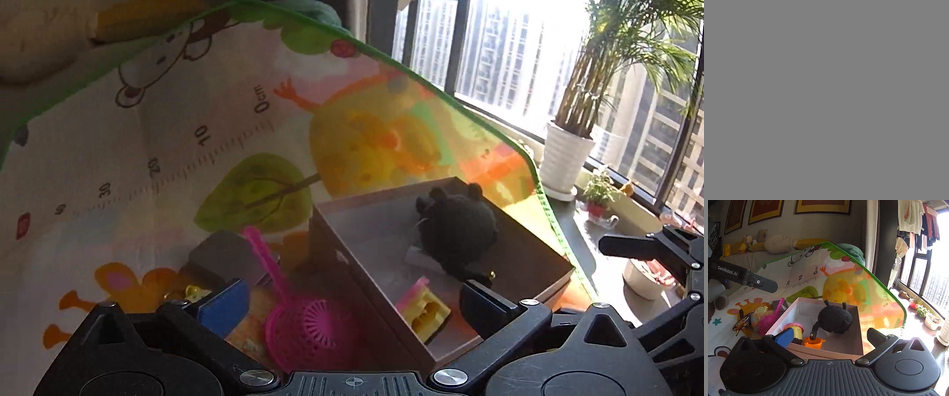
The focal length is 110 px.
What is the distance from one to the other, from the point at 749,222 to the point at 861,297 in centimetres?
205.1

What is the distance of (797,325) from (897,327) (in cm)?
30.6

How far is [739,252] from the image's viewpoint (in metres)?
1.214

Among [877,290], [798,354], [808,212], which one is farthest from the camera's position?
[808,212]

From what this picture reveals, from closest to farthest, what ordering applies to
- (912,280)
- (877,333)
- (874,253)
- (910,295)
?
1. (877,333)
2. (874,253)
3. (910,295)
4. (912,280)

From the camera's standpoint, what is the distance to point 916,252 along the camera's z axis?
209.6 centimetres

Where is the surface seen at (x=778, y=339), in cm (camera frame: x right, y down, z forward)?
(-4.7, 3.5, 9.2)

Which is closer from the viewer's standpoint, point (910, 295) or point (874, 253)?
point (874, 253)

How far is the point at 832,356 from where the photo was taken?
18.3cm

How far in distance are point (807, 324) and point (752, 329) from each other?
0.601 ft

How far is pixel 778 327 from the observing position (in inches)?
9.46

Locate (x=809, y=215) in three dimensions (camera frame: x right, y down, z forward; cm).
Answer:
(-25.3, -107.5, 107.6)

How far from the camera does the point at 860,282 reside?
439 mm

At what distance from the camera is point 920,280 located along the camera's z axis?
2056 millimetres

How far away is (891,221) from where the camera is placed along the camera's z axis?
28.91 inches

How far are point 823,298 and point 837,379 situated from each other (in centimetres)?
44.0

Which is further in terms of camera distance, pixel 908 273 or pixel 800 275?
pixel 908 273

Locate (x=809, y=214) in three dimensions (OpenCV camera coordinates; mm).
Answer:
(-256, -1089, 1072)

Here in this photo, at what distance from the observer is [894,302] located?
0.369m

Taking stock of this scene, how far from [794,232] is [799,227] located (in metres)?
0.082

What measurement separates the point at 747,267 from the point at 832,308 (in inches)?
60.93

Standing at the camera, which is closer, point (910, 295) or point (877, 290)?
point (877, 290)

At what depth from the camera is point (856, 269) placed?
0.460 meters
